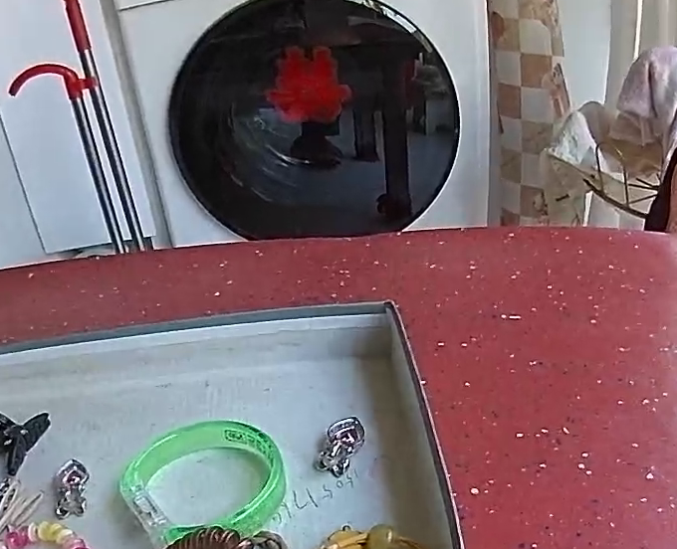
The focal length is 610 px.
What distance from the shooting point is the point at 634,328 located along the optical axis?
373mm

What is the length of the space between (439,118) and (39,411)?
2.901 feet

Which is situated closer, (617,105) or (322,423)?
(322,423)

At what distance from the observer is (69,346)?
1.096 ft

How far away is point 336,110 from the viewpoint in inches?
40.21

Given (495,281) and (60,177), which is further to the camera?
(60,177)

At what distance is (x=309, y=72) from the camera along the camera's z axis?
3.229 feet

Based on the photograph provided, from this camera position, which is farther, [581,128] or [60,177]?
[60,177]

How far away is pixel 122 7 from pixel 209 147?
0.297 m

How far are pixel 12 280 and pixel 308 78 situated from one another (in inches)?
25.33

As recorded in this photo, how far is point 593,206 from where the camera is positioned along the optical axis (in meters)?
0.862

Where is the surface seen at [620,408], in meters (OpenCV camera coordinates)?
(0.159, 0.065, 0.310)

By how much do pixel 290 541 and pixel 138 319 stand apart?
0.224 metres

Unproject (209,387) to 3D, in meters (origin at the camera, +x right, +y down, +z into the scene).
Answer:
(-0.072, 0.063, 0.335)

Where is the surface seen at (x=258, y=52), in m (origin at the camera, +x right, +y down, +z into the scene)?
(-0.118, -0.376, 0.973)

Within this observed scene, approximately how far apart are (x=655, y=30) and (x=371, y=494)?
3.162 feet

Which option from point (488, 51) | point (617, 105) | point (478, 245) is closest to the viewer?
point (478, 245)

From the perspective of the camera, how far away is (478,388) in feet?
1.078

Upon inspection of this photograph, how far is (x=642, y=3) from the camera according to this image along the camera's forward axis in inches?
35.05

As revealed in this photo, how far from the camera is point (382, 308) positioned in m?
0.341

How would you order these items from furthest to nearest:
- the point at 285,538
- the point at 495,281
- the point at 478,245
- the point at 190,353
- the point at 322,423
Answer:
the point at 478,245
the point at 495,281
the point at 190,353
the point at 322,423
the point at 285,538

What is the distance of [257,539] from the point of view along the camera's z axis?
0.769 feet

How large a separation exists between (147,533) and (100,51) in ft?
3.144
